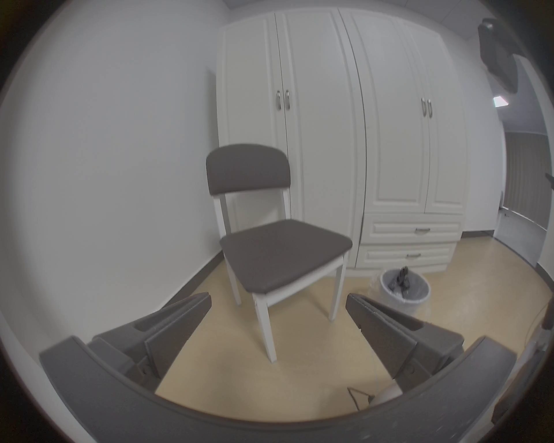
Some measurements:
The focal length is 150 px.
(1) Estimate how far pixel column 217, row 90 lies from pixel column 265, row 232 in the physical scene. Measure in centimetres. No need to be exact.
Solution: Straight line: 88 centimetres.
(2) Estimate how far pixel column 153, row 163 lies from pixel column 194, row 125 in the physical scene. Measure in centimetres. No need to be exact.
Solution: Straight line: 44 centimetres.
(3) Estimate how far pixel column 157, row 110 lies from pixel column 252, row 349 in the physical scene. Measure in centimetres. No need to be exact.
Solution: Straight line: 124 centimetres.
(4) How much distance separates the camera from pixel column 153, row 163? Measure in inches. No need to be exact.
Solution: It's roughly 23 inches from the lens.
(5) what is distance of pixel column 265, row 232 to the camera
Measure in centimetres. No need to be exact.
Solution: Maybe 59 centimetres.
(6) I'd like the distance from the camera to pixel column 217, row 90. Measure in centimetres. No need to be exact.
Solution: Somewhere near 67 centimetres.
